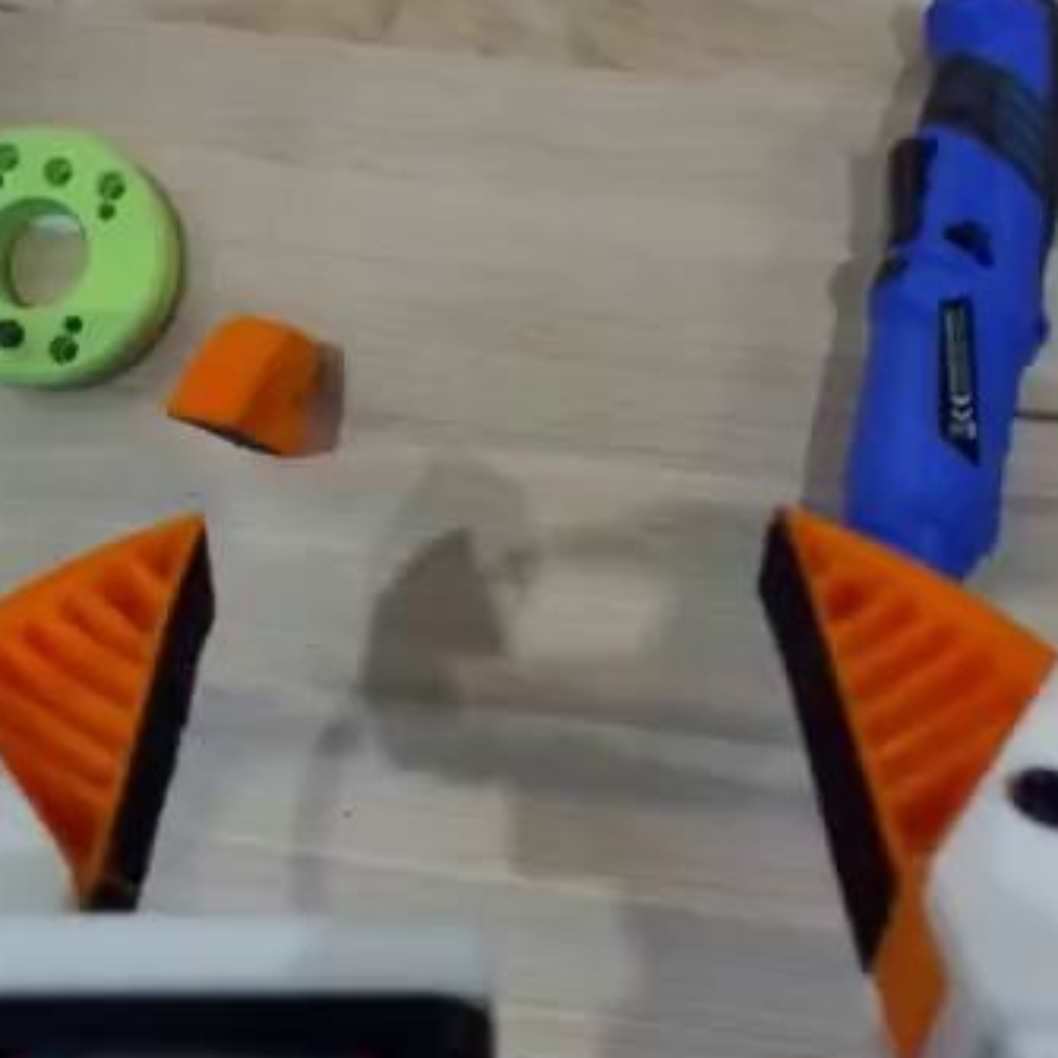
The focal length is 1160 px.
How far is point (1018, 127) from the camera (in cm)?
36.0
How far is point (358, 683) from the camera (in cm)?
39.5
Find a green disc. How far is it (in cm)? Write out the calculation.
Pixel: (33, 175)
Endpoints: (44, 131), (44, 383)
Span in pixels = 383 - 131 = 252 px
Actual span ≈ 8.6 cm
Depth = focal length · actual span / span in pixels = 1160 · 8.6 / 252 = 39.6 cm
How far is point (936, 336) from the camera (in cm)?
35.3
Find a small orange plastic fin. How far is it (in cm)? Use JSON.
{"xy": [257, 364], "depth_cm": 33.2}
